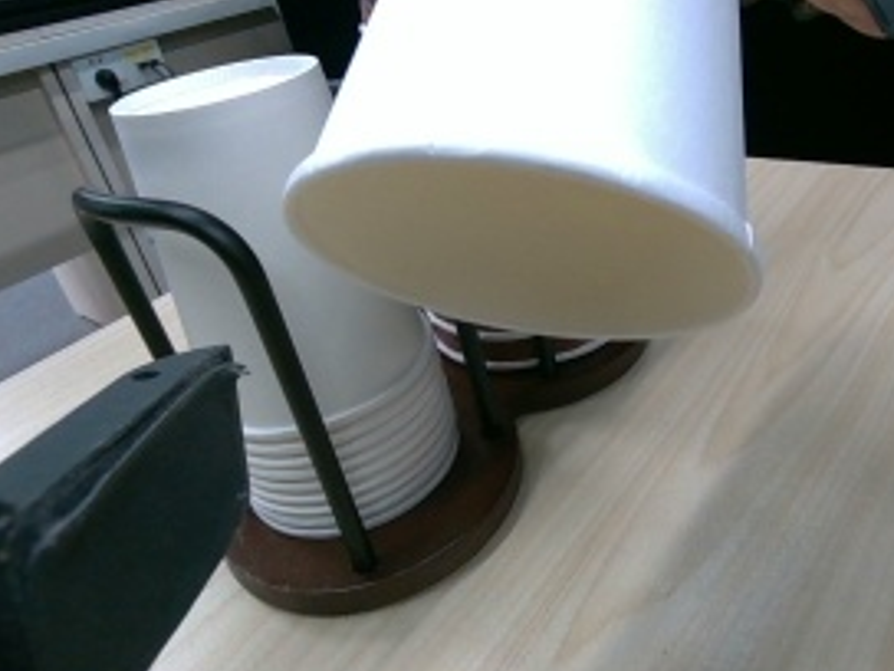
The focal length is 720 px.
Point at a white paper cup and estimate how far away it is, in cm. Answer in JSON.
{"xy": [514, 189], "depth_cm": 8.8}
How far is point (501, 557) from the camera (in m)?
0.22
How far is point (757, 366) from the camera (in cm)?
28.2
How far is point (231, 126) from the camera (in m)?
0.17
